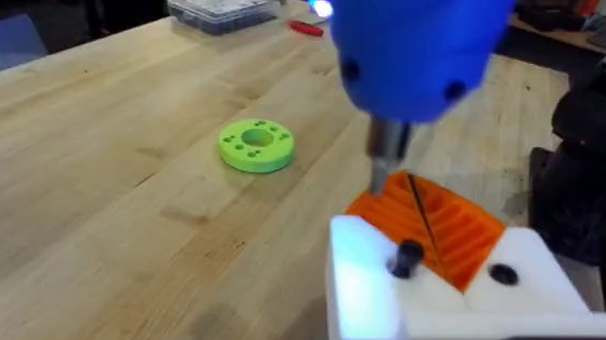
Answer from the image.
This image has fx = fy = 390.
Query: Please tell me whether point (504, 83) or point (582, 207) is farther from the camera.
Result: point (504, 83)
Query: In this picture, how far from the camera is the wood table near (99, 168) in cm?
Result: 42.1
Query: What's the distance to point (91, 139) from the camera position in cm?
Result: 46.0
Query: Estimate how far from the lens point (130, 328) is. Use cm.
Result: 28.9
